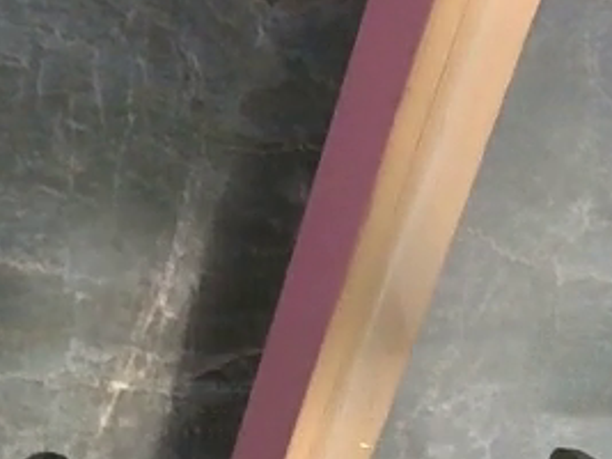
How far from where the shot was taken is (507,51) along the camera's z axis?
0.17m

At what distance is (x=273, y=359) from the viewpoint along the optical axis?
0.590 ft

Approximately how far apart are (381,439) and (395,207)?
0.194 ft

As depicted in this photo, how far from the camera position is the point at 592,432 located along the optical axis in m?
0.22

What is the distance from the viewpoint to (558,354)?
206 millimetres

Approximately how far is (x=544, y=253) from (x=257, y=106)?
67 mm

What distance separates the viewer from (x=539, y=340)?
203 millimetres

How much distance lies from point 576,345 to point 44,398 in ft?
0.36

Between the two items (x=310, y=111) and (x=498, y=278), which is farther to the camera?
(x=498, y=278)

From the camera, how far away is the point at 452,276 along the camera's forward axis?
190 mm

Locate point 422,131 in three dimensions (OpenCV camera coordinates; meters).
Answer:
(0.019, -0.015, 0.161)

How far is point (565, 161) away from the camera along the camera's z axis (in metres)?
0.19

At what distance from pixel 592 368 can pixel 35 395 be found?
116mm

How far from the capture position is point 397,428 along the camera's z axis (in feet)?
0.66

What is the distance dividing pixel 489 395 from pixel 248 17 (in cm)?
9.4

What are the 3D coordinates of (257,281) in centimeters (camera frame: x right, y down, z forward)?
(-0.9, 1.0, 17.8)

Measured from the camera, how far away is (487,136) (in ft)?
0.56

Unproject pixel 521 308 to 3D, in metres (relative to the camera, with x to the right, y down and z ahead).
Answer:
(0.043, 0.016, 0.198)

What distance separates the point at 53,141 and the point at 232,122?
0.094ft
